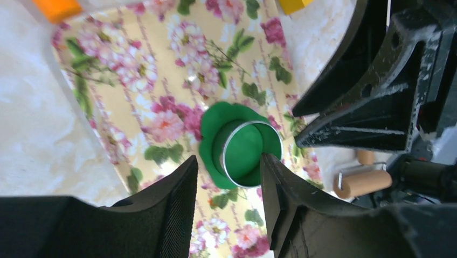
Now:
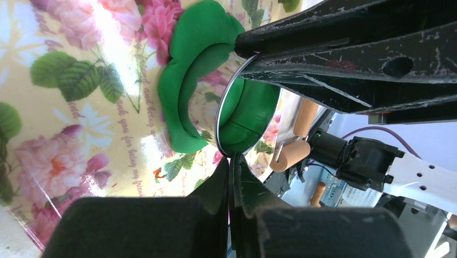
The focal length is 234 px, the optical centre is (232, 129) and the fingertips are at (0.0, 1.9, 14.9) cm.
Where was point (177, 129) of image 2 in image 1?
[216, 174]
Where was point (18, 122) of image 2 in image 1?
[142, 175]
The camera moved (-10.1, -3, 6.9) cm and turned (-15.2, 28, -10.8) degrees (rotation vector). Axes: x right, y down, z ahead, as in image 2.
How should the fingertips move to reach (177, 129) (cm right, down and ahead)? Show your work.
Match in image 1: (216, 174)
Lens distortion: small
Corrected for the turn = (216, 174) rotated by (15.2, -28, 10.8) degrees = (84, 96)
Disparity in x = 84 - 177 = -93 px
Pixels from centre = 84 - 232 = -148 px
Depth = (focal length * move right - pixels from centre * move ahead) / disparity = (234 * (-10.1) - (-148) * 6.9) / (-93) = (-2363.4 - (-1021.2)) / (-93) = -1342.2 / (-93) = 14.4 cm
Right of the camera = (x - centre x) * depth / focal length = (177 - 232) * 14.4 / 234 = -3.4 cm
Down from the camera = (y - centre y) * depth / focal length = (129 - 129) * 14.4 / 234 = 0.0 cm
Offset = (right, down, depth) - fingertips = (-3.4, 0.0, 14.4) - (0.0, 1.9, 14.9) = (-3.4, -1.9, -0.5) cm
Would closing now pinch that exact spot? maybe
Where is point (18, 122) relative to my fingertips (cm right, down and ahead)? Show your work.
Match in image 1: (142, 175)
Lens distortion: small
Corrected for the turn = (142, 175) rotated by (15.2, -28, 10.8) degrees = (-40, 78)
Disparity in x = -40 - 18 = -58 px
Pixels from centre = -40 - 232 = -272 px
Depth = (focal length * move right - pixels from centre * move ahead) / disparity = (234 * (-10.1) - (-272) * 6.9) / (-58) = (-2363.4 - (-1876.8)) / (-58) = -486.6 / (-58) = 8.4 cm
Right of the camera = (x - centre x) * depth / focal length = (18 - 232) * 8.4 / 234 = -7.7 cm
Down from the camera = (y - centre y) * depth / focal length = (122 - 129) * 8.4 / 234 = -0.3 cm
Offset = (right, down, depth) - fingertips = (-7.7, -0.3, 8.4) - (0.0, 1.9, 14.9) = (-7.7, -2.2, -6.5) cm
Would closing now pinch that exact spot? no
